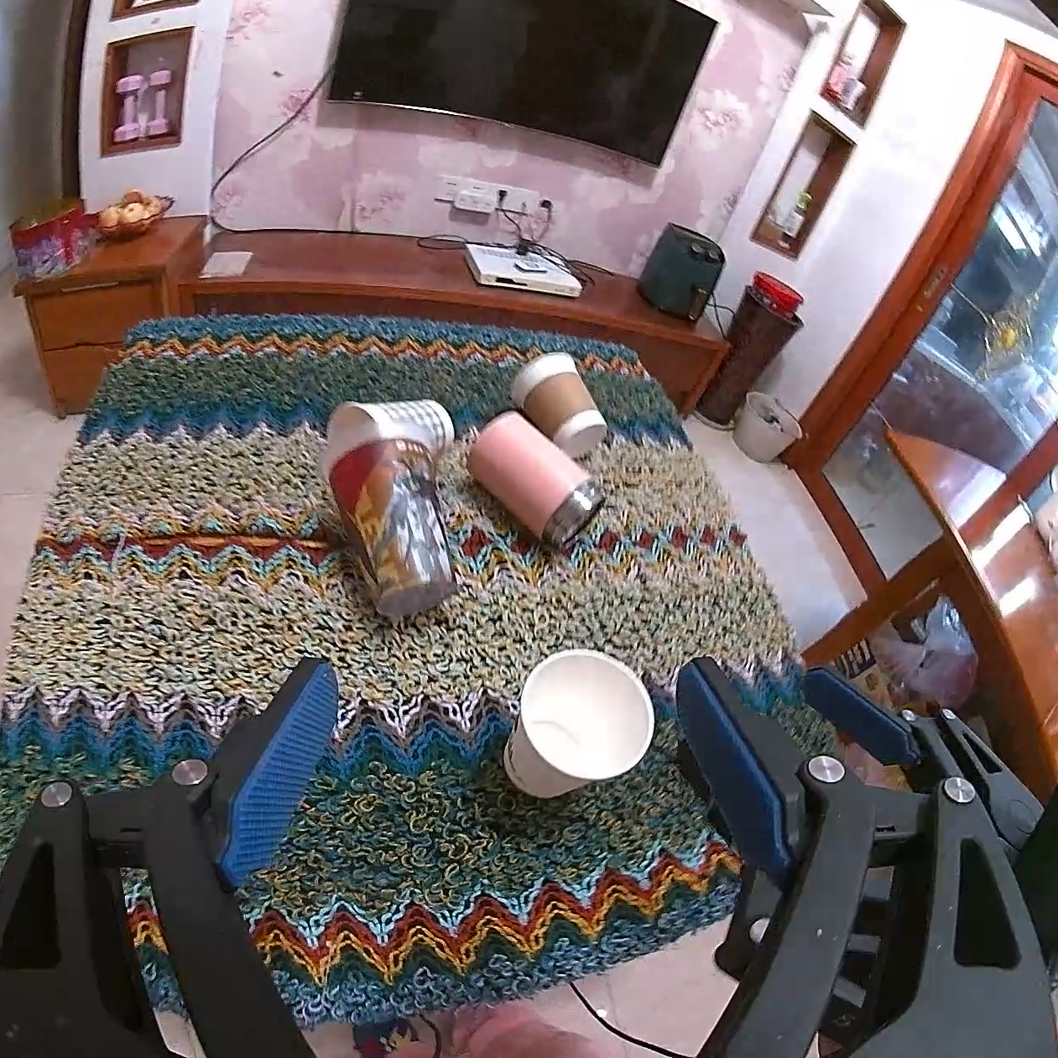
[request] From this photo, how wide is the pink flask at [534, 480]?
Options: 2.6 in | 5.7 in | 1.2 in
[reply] 2.6 in
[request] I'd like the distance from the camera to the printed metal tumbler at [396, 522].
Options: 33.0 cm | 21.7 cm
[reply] 33.0 cm
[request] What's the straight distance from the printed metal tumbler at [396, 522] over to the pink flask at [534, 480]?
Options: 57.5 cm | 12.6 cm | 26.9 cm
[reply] 12.6 cm
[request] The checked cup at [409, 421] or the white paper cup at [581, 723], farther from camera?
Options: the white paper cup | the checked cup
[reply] the checked cup
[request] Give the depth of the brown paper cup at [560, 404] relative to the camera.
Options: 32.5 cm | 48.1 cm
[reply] 48.1 cm
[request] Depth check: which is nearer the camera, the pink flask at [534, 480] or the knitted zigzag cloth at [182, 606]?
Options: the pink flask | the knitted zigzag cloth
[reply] the knitted zigzag cloth
